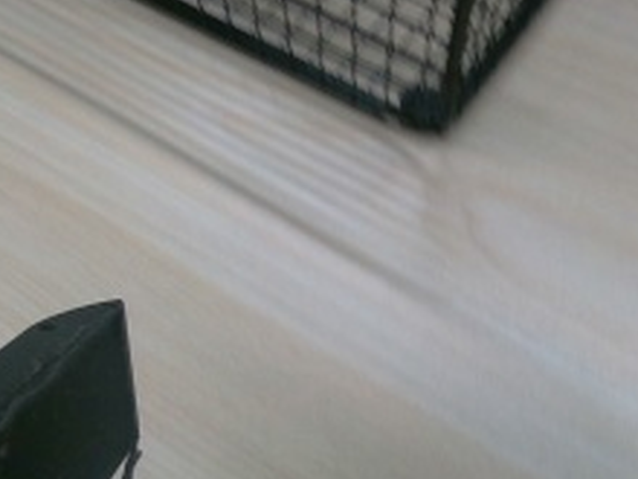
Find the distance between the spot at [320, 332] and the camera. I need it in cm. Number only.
18.6
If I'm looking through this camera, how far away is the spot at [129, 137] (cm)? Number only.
22.6
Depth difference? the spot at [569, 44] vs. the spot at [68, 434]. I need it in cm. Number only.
17.1
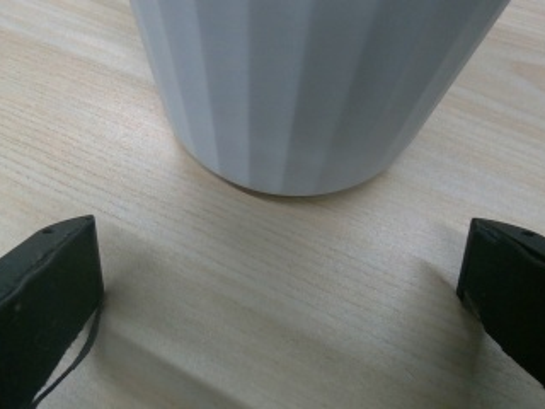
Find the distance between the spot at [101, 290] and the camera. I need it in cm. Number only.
9.2
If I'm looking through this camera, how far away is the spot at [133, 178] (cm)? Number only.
11.3
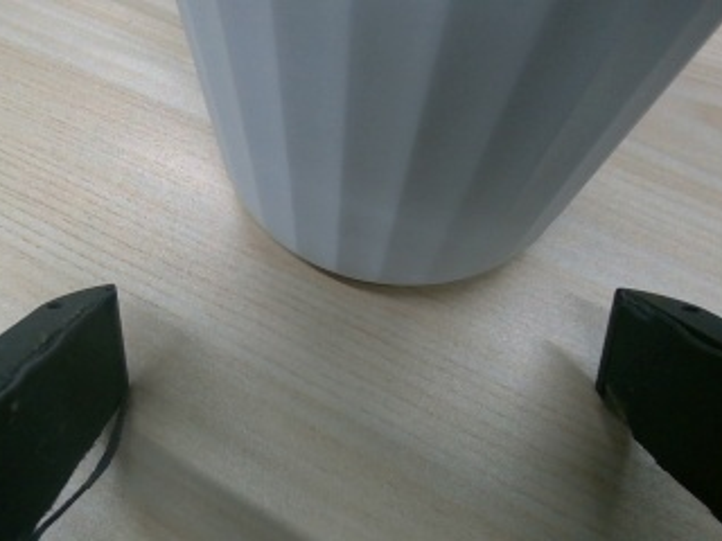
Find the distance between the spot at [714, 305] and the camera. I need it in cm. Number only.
11.4
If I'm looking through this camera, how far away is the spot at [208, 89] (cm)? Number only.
7.9
